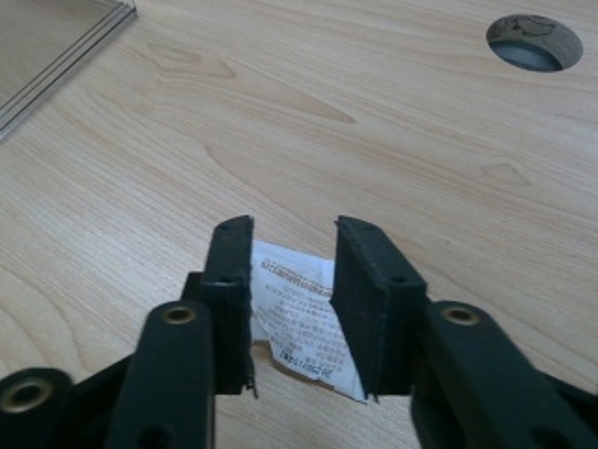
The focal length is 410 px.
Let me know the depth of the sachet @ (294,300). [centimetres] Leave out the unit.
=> 15.5
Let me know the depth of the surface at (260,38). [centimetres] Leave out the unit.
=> 23.9
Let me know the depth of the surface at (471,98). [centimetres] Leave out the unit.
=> 21.8
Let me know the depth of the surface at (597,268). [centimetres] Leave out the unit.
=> 17.4
